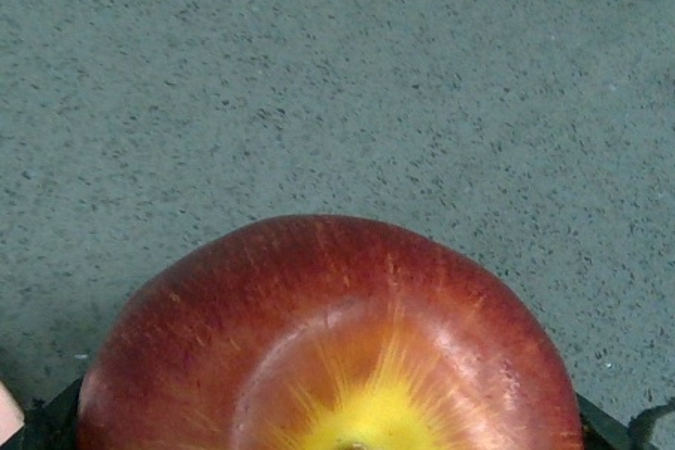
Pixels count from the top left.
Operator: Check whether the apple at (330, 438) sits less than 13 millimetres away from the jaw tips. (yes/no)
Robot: no
